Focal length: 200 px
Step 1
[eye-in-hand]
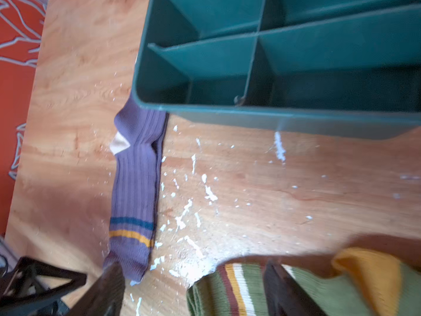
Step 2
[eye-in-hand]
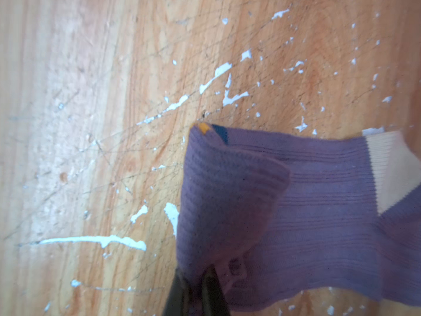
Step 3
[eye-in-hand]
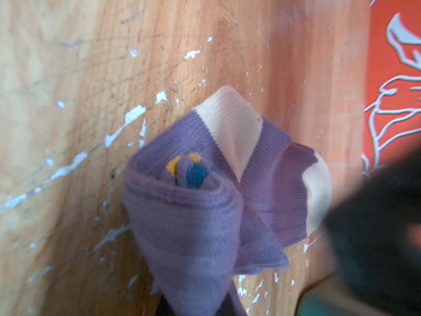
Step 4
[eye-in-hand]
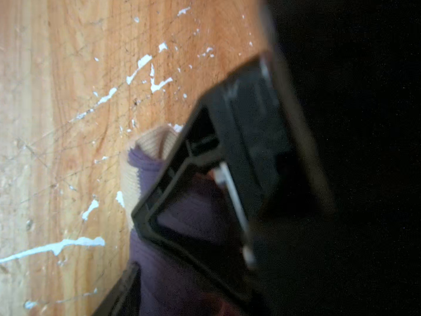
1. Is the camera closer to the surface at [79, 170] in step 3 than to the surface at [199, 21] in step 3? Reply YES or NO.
YES.
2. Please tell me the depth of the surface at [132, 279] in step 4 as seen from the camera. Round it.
The camera is 8 cm from the surface at [132, 279] in step 4.
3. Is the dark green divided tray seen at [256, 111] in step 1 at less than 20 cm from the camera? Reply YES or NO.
YES.
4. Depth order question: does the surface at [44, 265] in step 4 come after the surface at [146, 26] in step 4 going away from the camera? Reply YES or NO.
NO.
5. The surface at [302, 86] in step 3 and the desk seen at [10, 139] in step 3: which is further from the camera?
My answer is the surface at [302, 86] in step 3.
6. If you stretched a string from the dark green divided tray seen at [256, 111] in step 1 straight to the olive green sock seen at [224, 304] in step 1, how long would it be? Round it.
Around 18 cm, point to point.
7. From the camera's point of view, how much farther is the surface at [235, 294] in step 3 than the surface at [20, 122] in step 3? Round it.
Roughly 3 cm farther from the camera.
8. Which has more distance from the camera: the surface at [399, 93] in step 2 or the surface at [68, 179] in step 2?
It's the surface at [399, 93] in step 2.
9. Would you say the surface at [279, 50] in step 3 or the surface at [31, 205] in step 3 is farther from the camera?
Looks like the surface at [279, 50] in step 3.
